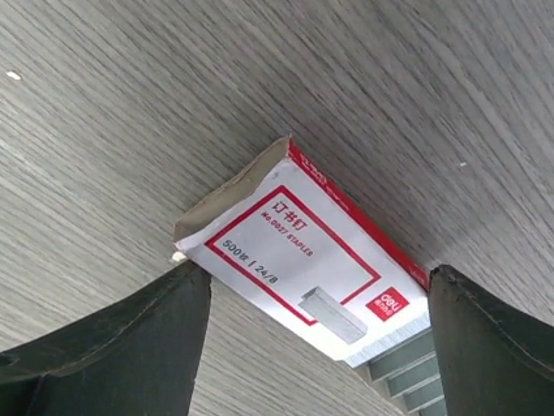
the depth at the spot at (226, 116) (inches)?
Maybe 5.0 inches.
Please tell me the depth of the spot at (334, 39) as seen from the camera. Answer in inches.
4.6 inches.
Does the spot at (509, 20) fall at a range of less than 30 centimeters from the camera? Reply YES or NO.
YES
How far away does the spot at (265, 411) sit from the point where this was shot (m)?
Its depth is about 0.197 meters.
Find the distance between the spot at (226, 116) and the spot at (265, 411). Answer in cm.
The distance is about 12.3 centimeters.
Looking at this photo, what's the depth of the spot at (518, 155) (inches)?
Close to 5.3 inches.
